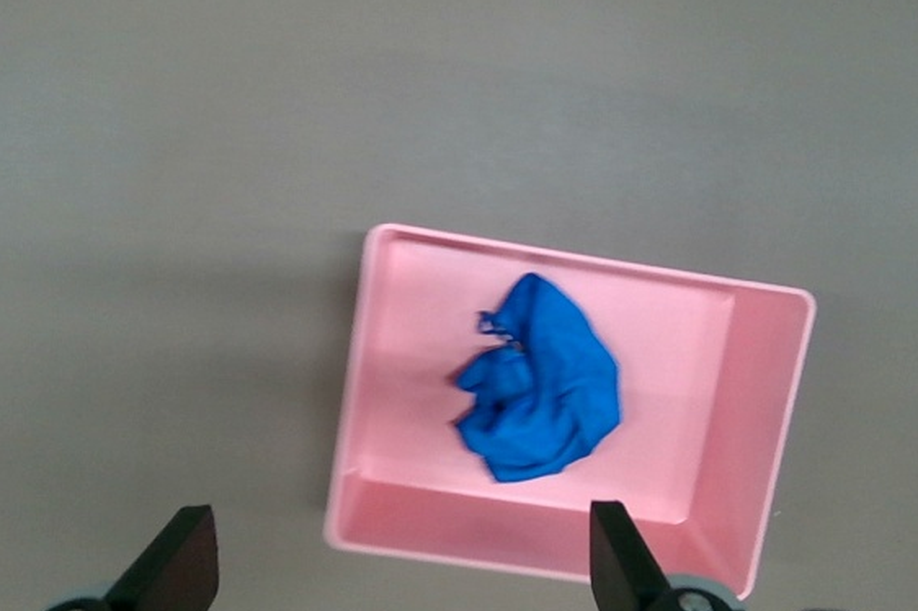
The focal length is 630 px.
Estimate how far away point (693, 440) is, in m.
0.565
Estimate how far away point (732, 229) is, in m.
0.547
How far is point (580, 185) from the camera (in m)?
0.541
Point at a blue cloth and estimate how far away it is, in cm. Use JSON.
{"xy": [544, 388], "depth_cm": 52.2}
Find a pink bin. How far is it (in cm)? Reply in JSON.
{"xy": [708, 347], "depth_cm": 55.5}
